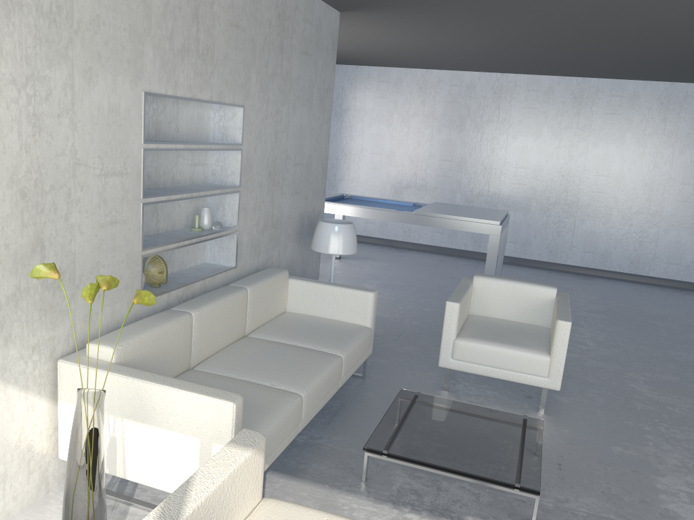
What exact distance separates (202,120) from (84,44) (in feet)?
4.08

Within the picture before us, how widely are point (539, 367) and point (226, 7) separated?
2.74 meters

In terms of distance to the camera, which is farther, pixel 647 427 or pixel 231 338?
pixel 647 427

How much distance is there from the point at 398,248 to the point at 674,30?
4.83 metres

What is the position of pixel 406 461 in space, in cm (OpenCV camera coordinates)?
(26, 89, 265)

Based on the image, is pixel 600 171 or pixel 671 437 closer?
pixel 671 437

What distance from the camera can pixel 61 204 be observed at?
233 cm

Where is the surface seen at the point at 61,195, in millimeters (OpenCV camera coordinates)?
(-1106, -251, 2326)

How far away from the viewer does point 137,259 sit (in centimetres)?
282

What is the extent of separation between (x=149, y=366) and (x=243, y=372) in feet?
1.62

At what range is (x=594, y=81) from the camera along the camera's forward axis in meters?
7.50

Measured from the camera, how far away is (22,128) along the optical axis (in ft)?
6.93

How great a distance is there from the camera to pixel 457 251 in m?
8.41

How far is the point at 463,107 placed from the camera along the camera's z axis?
806 cm

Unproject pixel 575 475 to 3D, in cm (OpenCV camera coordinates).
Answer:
(114, 108, 300)

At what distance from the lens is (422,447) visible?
2757 mm

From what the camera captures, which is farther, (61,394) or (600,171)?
(600,171)

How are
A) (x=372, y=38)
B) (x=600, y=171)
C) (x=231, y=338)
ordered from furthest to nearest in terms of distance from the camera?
1. (x=600, y=171)
2. (x=372, y=38)
3. (x=231, y=338)

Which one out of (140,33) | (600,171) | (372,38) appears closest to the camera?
(140,33)

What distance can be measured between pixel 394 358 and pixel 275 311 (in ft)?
3.36

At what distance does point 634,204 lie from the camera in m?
7.59

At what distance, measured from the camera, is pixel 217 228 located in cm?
356

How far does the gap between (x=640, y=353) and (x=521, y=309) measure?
1486mm
